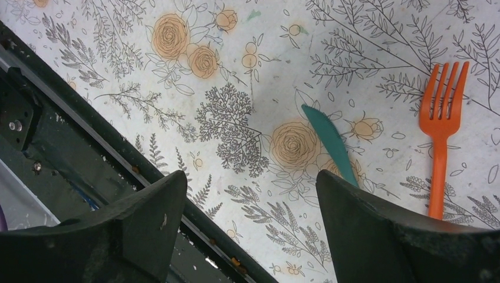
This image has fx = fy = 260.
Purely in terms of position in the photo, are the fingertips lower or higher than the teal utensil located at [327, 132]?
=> lower
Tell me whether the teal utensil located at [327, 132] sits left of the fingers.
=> no
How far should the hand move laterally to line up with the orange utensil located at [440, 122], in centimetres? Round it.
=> 12 to the right
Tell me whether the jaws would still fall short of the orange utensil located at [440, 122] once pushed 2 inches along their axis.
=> no
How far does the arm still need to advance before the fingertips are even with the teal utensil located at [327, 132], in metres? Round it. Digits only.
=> 0.05
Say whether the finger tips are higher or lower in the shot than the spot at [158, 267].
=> higher
